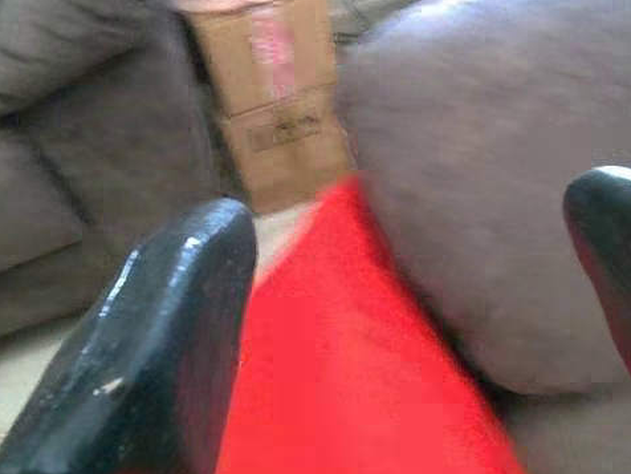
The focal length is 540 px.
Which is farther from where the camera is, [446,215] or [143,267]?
[446,215]

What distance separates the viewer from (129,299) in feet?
0.22

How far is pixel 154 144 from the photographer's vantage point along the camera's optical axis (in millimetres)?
790

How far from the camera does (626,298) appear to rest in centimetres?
8.2

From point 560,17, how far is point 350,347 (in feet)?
0.74

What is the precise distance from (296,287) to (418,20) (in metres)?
0.18

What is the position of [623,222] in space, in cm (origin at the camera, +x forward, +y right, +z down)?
(8.1, 4.9, -0.2)

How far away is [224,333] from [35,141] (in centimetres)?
80.2

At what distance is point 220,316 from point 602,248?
0.06 metres

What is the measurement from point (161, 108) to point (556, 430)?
67.2 cm

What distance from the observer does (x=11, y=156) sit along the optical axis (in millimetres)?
766

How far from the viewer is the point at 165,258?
7.2cm

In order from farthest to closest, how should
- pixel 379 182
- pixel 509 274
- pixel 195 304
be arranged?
pixel 379 182 → pixel 509 274 → pixel 195 304

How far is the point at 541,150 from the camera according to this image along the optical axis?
9.97 inches

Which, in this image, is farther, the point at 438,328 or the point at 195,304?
the point at 438,328

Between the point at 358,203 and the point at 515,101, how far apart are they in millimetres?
131

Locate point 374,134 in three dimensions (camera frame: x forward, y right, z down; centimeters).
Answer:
(30.4, 3.4, -5.9)

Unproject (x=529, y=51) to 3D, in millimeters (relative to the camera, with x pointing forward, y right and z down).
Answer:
(283, 118, -103)

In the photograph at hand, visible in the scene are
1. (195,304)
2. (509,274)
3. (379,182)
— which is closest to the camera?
(195,304)

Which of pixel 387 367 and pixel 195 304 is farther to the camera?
pixel 387 367

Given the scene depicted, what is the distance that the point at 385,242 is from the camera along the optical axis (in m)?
0.31

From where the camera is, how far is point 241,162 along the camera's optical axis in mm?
991

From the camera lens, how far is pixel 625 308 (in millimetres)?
83
